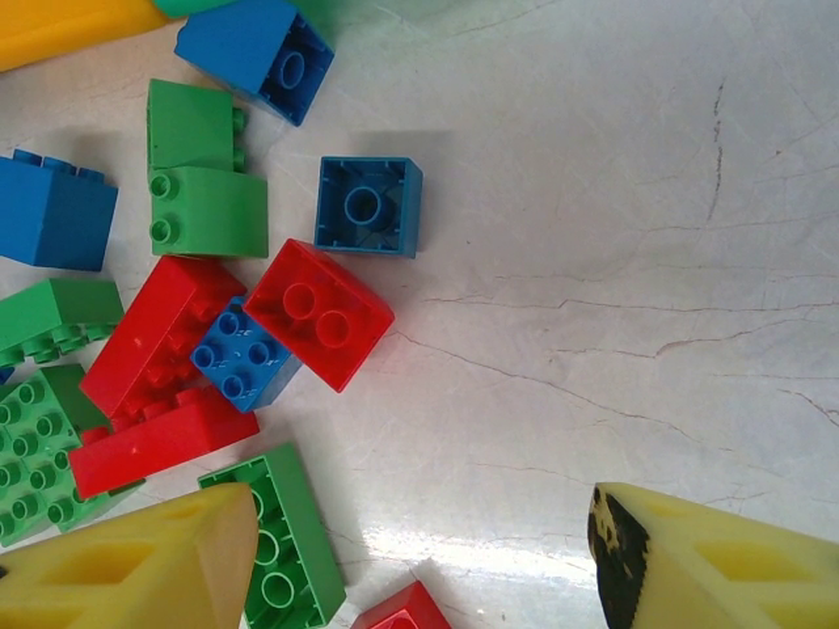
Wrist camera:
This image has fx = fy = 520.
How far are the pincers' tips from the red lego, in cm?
Estimated at 10.1 centimeters.

